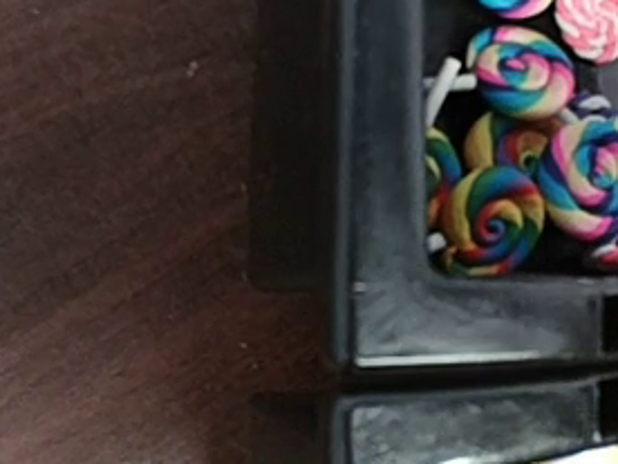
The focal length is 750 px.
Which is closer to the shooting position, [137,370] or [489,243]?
[489,243]

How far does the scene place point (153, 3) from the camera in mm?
191

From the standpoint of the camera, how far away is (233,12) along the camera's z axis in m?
0.194

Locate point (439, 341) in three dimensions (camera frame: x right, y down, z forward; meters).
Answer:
(0.014, 0.012, 0.078)

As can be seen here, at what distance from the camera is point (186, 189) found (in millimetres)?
194

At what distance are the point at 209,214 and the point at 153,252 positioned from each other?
1.8cm

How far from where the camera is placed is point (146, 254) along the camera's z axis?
19.3 centimetres

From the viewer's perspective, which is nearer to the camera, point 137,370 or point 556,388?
point 556,388

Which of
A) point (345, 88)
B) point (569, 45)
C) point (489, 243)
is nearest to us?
point (345, 88)

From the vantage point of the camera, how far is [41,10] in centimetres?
18.6

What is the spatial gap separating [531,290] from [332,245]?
0.024 metres

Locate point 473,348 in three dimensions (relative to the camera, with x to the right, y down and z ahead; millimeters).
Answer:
(17, 13, 79)

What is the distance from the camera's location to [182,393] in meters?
0.196

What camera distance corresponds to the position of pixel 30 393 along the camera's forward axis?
0.190 meters

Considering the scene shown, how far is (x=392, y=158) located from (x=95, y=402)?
14.2 cm

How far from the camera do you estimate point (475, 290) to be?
0.079 meters

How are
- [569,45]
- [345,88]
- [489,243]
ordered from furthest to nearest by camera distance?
[569,45] > [489,243] > [345,88]

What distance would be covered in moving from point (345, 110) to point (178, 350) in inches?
5.19

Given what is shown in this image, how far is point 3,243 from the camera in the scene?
18.7 cm

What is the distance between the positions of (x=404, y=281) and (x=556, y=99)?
0.325ft

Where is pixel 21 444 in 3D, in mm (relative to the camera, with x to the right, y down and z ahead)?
(-78, 58, 189)

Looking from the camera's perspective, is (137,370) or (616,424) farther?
(137,370)

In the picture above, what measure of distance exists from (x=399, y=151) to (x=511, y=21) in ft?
0.363
